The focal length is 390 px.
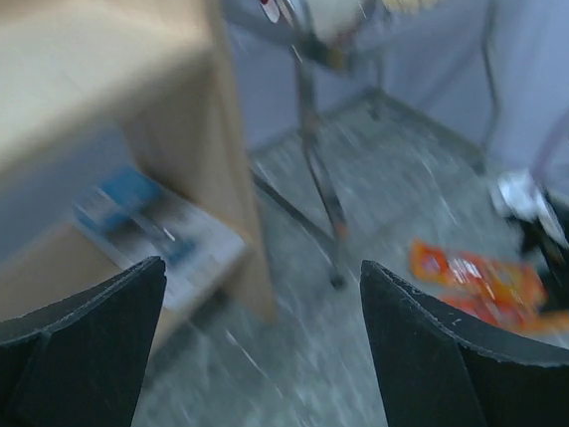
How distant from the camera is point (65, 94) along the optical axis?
0.208m

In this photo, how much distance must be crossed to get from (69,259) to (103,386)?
35.6 centimetres

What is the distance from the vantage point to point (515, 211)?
387 millimetres

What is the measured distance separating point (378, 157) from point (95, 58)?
2.105ft

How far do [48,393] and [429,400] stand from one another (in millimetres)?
77

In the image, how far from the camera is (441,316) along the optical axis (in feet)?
0.296

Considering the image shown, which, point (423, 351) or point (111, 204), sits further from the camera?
point (111, 204)

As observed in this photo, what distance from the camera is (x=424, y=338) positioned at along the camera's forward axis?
0.278 ft

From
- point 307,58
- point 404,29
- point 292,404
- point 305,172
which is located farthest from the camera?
point 305,172

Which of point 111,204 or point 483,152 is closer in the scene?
point 111,204

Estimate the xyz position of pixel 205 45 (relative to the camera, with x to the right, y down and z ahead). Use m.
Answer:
(-0.052, -0.110, 0.254)

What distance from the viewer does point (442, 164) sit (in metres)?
0.773

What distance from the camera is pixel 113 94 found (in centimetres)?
21.5

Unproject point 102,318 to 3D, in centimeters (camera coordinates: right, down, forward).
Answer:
(-4.6, 2.6, 9.6)

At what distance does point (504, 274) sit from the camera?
22.49 inches

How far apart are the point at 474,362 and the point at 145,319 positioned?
0.328ft

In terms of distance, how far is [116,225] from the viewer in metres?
0.417

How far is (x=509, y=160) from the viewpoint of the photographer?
80.0 cm

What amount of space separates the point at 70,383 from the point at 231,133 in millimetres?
257

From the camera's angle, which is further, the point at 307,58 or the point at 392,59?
the point at 392,59

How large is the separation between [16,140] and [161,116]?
0.190 m

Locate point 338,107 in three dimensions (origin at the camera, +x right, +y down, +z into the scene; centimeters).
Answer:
(12.6, -24.6, 91.8)

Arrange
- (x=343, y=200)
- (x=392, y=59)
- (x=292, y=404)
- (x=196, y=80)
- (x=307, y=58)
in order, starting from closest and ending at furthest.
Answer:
(x=196, y=80) < (x=307, y=58) < (x=292, y=404) < (x=343, y=200) < (x=392, y=59)
